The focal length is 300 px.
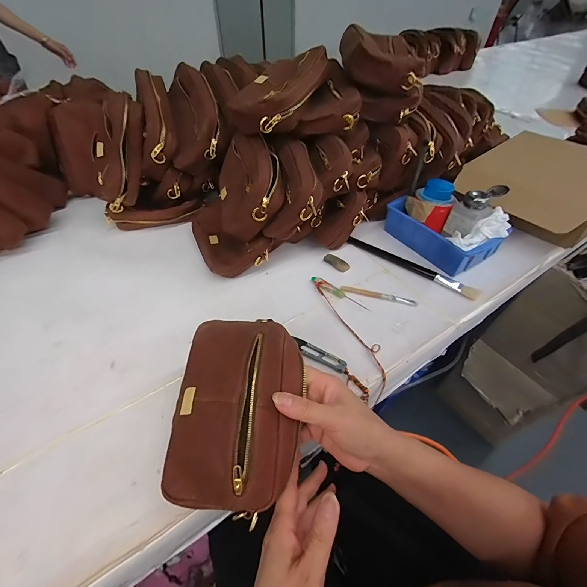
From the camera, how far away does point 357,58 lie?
49.5 cm

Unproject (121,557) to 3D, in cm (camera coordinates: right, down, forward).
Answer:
(-16.8, 25.8, 29.2)

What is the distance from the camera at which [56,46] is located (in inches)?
68.16

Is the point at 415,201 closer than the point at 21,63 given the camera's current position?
Yes

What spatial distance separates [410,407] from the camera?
126.2 centimetres

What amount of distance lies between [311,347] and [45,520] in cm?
35.9

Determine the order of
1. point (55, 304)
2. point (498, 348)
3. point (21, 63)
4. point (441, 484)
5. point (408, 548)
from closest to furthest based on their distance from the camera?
point (441, 484), point (408, 548), point (55, 304), point (498, 348), point (21, 63)

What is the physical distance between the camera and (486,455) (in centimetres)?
117.7

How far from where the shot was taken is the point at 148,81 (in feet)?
1.908

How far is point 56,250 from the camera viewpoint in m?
0.620

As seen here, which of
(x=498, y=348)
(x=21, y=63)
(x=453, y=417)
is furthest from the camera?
(x=21, y=63)

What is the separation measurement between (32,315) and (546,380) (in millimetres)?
1174

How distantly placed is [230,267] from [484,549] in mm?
485

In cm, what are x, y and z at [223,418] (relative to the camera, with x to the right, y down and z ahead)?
(-6.8, 12.2, 29.4)

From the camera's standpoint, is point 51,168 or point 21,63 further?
point 21,63

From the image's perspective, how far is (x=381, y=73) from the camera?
1.612 feet

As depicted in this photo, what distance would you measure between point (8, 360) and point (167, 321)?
0.752 ft

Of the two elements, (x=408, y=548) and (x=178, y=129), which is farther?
(x=178, y=129)

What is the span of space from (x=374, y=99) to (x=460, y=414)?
44.38 inches

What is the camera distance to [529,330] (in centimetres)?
76.9

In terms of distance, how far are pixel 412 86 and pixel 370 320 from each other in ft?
1.304

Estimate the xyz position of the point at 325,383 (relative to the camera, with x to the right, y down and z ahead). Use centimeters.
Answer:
(3.3, 9.2, 30.8)

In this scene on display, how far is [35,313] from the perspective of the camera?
506 millimetres
